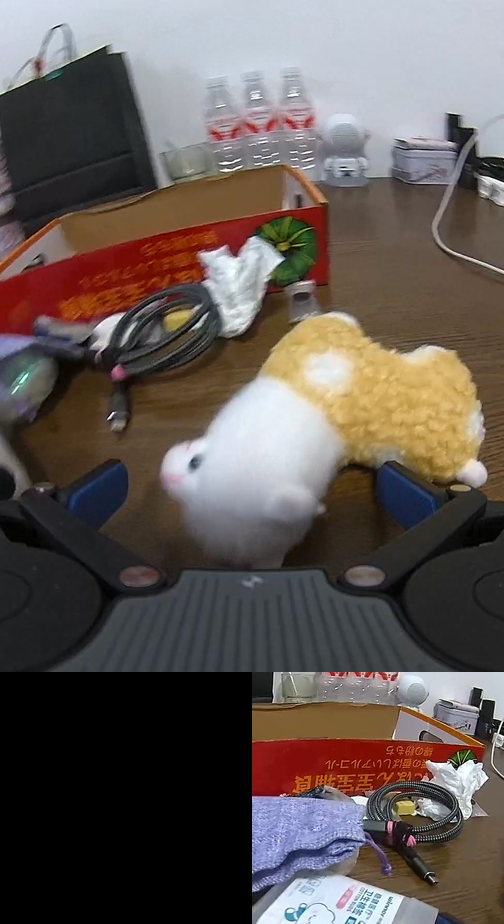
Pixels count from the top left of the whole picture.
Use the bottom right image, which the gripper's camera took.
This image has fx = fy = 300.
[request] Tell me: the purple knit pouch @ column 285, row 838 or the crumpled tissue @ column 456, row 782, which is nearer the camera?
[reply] the purple knit pouch
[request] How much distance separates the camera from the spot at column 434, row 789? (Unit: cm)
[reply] 30.8 cm
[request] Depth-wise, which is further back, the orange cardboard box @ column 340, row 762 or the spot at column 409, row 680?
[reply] the spot at column 409, row 680
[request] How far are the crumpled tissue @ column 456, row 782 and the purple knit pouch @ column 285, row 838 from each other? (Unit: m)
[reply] 0.202 m
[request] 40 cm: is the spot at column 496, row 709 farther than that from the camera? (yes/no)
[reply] yes
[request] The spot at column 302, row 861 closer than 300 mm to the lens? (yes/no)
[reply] yes
